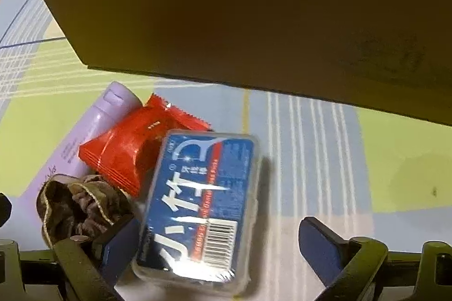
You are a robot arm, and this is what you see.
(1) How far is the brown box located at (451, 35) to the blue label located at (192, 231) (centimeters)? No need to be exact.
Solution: Approx. 16 centimeters.
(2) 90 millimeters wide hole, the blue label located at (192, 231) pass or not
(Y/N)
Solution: Y.
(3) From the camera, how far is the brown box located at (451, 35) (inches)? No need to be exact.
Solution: Approx. 5 inches.
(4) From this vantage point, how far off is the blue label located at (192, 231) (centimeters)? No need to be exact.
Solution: Approx. 16 centimeters.
